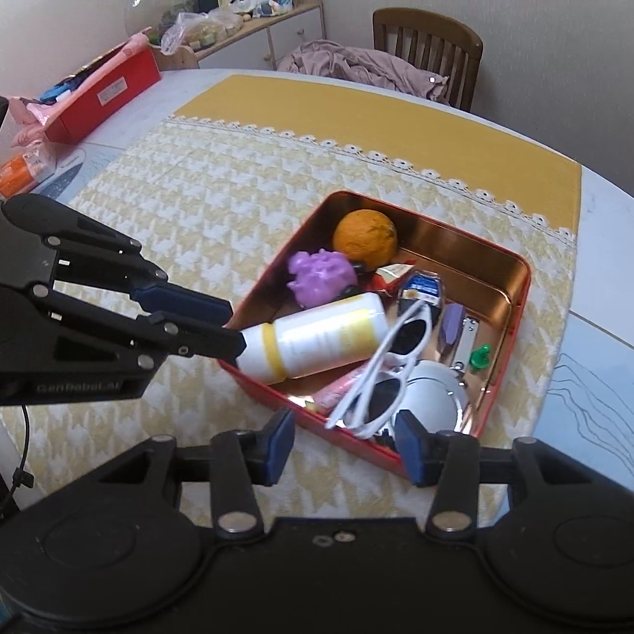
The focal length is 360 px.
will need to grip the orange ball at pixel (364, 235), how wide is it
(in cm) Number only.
5.4

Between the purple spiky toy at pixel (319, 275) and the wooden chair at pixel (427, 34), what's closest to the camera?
purple spiky toy

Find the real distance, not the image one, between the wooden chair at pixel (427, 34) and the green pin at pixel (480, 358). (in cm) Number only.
110.3

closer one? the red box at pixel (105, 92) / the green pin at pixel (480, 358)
green pin

